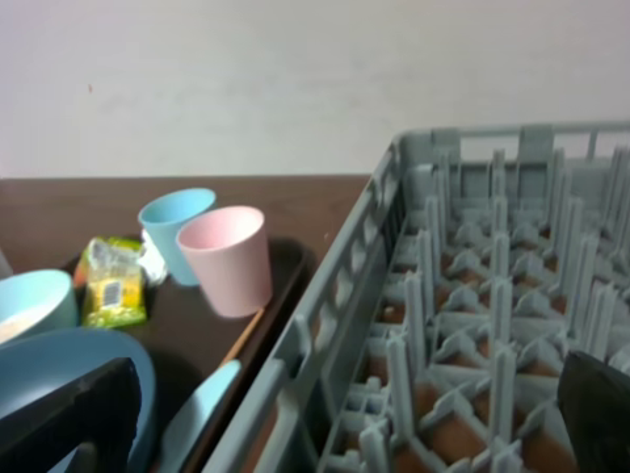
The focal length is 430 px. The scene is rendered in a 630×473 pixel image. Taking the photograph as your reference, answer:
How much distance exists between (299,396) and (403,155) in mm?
320

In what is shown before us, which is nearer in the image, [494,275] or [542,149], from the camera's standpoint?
[494,275]

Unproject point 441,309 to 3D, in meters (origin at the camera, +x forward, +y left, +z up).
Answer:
(0.343, -0.104, -0.060)

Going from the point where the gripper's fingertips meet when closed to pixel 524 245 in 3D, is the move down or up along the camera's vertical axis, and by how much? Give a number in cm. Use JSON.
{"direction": "up", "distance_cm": 2.6}

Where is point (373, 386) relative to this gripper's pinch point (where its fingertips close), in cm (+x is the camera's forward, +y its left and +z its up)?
(19.1, -3.3, -6.7)

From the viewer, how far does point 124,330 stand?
41.4 centimetres

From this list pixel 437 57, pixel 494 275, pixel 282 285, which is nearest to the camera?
pixel 494 275

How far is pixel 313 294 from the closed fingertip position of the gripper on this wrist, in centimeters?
15.7

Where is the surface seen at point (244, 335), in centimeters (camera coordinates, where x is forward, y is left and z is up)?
(36.9, 5.9, -8.5)

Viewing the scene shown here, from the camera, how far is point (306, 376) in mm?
236

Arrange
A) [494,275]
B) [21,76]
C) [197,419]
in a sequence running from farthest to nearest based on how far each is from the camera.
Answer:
[21,76] → [494,275] → [197,419]

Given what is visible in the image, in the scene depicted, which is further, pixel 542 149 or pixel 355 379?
pixel 542 149

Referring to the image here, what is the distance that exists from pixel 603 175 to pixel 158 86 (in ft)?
2.115

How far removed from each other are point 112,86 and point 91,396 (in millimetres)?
774

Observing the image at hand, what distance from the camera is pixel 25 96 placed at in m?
0.824

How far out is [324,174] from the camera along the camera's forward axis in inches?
26.50

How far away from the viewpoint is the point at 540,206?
439 mm

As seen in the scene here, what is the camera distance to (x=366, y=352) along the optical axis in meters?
0.324

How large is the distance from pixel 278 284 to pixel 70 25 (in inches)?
23.34

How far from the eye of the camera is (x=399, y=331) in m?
0.332

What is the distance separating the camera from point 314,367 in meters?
0.245

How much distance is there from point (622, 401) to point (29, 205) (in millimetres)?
921

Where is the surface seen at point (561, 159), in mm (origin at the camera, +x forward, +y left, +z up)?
(423, -256, 80)

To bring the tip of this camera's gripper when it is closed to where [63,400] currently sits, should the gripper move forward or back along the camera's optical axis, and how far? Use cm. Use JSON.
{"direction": "back", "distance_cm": 1.7}

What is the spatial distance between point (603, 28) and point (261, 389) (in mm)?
520

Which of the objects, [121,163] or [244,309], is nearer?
[244,309]

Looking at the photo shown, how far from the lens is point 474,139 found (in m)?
0.463
